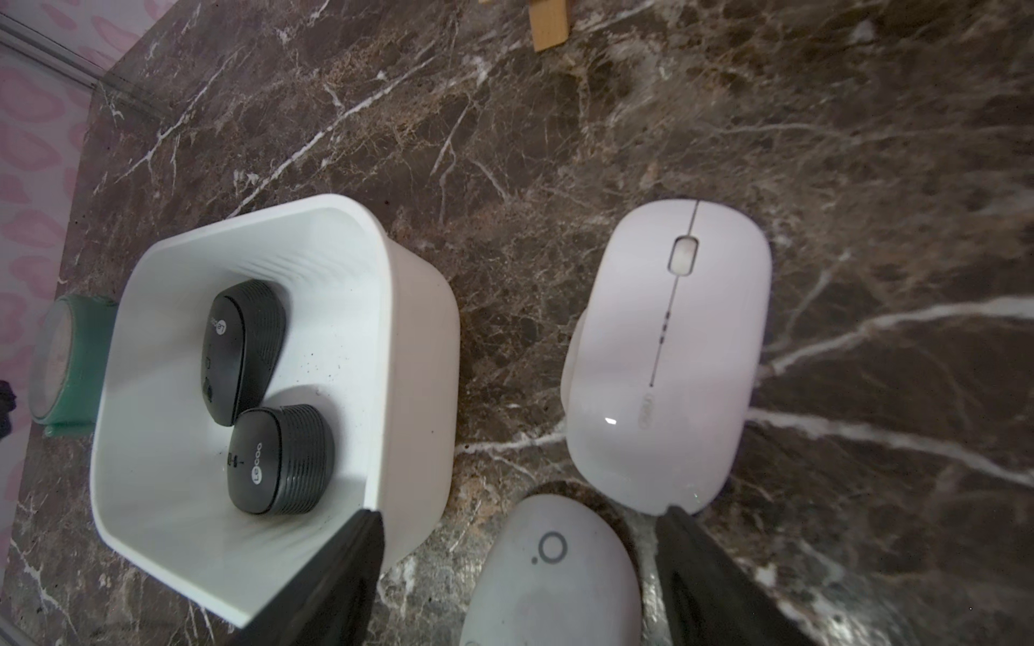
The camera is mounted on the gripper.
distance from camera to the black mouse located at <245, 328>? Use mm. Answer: Roughly 240 millimetres.
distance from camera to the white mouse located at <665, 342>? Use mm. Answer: Roughly 121 millimetres.
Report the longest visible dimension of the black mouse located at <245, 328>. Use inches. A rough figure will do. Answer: I'd guess 4 inches.
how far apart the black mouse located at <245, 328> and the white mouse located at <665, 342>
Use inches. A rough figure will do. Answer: About 10 inches.
